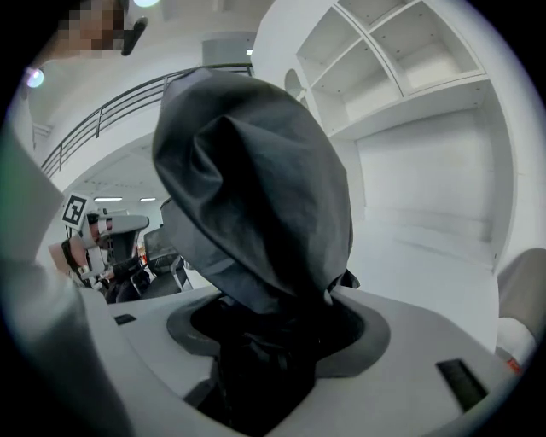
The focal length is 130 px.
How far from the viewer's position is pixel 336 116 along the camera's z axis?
0.585m

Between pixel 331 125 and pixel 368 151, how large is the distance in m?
0.270

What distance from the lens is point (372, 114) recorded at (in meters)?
0.334

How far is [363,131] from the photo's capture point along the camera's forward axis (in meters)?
0.495

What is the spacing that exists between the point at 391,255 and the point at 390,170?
1.544ft

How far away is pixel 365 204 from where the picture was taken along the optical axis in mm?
733

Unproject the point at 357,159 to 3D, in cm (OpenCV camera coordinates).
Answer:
(49.2, -36.2, 66.4)

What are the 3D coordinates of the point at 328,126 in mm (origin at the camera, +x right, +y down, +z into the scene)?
(278, -491, 573)

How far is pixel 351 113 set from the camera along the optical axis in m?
0.592

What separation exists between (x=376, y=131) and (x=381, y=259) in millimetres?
640

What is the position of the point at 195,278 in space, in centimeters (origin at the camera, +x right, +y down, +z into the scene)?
(-71.3, 53.4, 98.1)

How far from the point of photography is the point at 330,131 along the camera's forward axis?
58.0 cm

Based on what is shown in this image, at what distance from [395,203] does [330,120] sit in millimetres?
574

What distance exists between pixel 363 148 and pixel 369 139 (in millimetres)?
72

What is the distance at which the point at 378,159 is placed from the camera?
0.571 metres

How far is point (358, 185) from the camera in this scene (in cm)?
69.0

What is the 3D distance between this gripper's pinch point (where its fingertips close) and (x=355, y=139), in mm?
883

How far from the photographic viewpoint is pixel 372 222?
671mm

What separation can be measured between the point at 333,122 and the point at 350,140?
0.148 m
